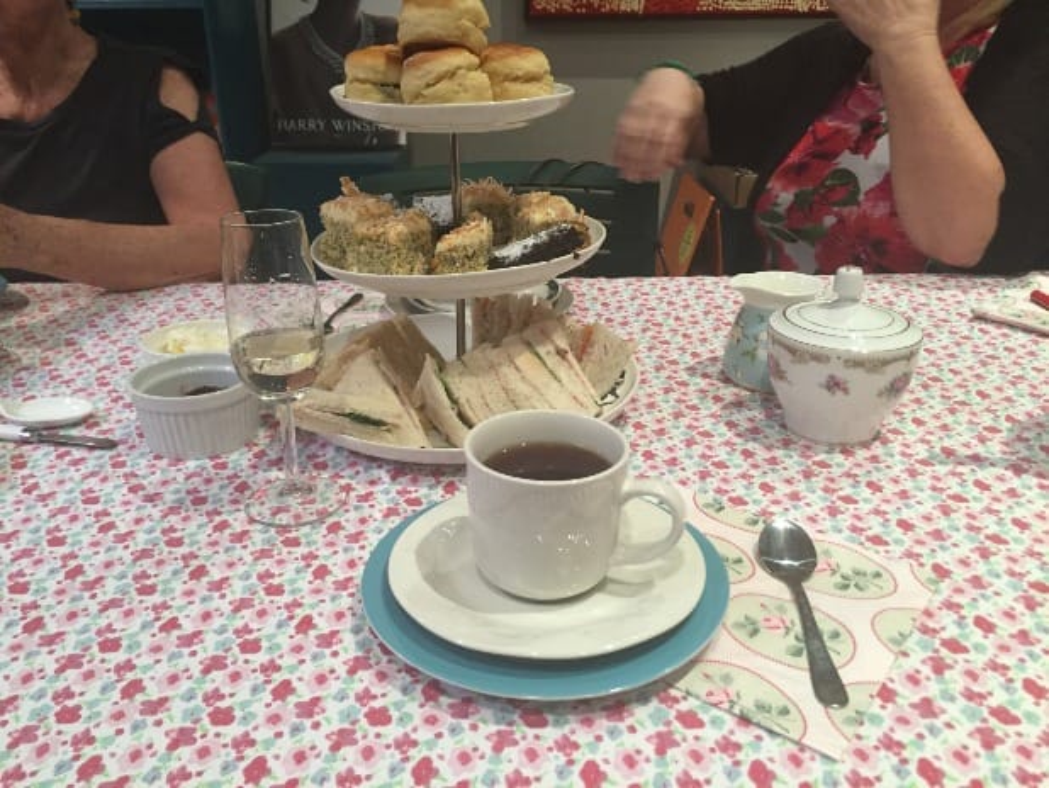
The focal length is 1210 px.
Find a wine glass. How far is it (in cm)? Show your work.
Pixel: (275, 345)
Opposite edges: (262, 209), (296, 525)
Size in pixels = sqrt((296 - 262)^2 + (525 - 209)^2) = 318 px
True size: about 20.1 cm
Distance = focal length * true size / size in pixels = 1210 * 20.1 / 318 = 76.5 cm
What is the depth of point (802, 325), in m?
0.816
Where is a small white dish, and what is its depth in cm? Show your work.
Pixel: (540, 625)
Opposite edges: (391, 585), (696, 602)
Size in pixels = sqrt((696 - 391)^2 + (602 - 585)^2) = 305 px
True size: about 16.2 cm
Distance = focal length * true size / size in pixels = 1210 * 16.2 / 305 = 64.3 cm
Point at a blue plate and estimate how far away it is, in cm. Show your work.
Pixel: (532, 669)
Opposite edges: (372, 629), (701, 649)
Size in pixels = sqrt((701 - 372)^2 + (649 - 629)^2) = 330 px
True size: about 16.7 cm
Distance = focal length * true size / size in pixels = 1210 * 16.7 / 330 = 61.2 cm
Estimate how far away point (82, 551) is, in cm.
71.0
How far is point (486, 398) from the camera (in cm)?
82.7
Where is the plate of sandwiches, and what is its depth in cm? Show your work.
Pixel: (467, 389)
Opposite edges: (294, 406), (633, 348)
Size in pixels = sqrt((633 - 294)^2 + (406 - 348)^2) = 344 px
True size: about 24.1 cm
Distance = focal length * true size / size in pixels = 1210 * 24.1 / 344 = 84.8 cm
